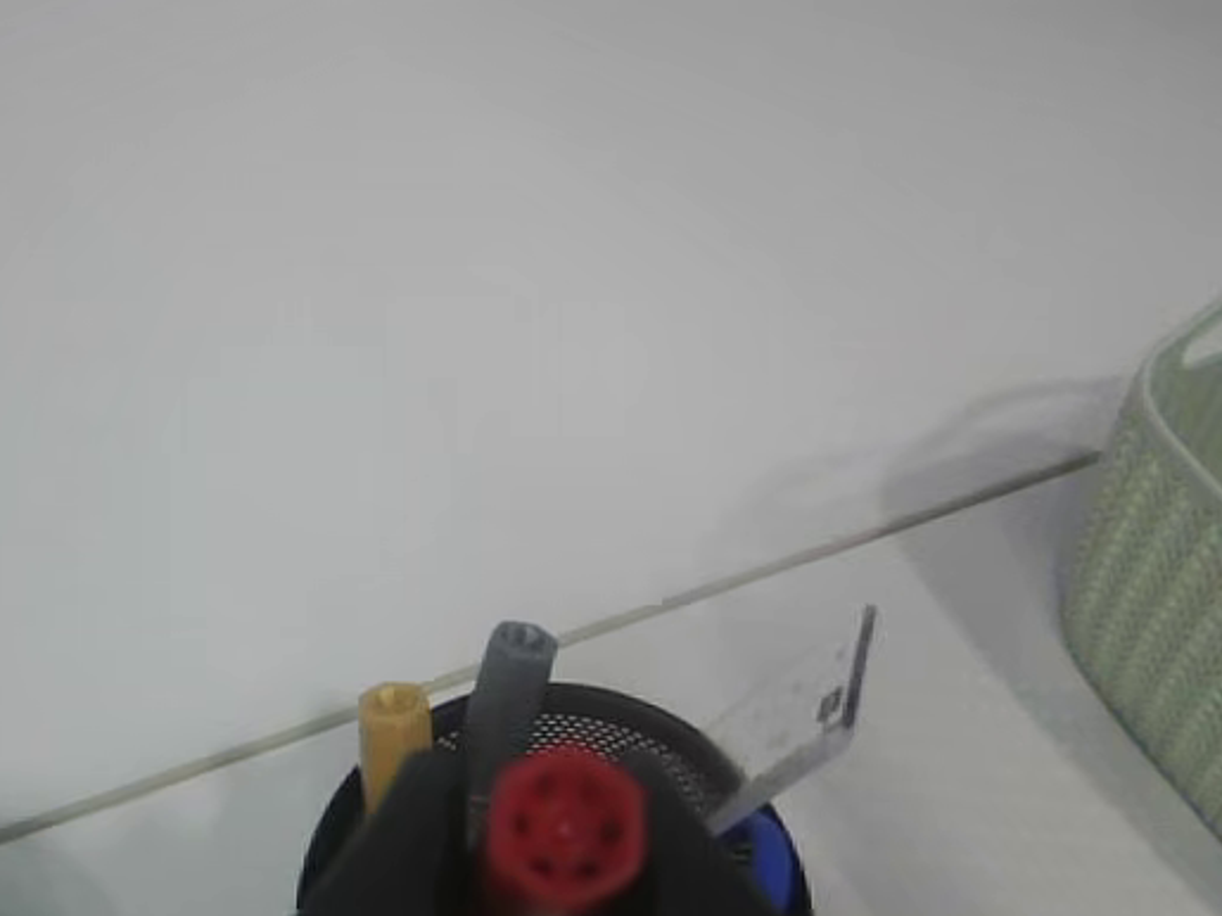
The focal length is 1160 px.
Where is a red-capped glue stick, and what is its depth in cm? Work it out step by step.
Location: (561, 827)
Endpoints: (484, 847), (642, 864)
Size in pixels = √((642 - 484)² + (864 - 847)²) = 159 px
Physical size ≈ 1.3 cm
Distance = focal length · physical size / size in pixels = 1160 · 1.3 / 159 = 9.5 cm
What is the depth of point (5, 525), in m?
0.37
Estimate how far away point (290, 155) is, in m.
0.52
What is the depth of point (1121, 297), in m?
0.47
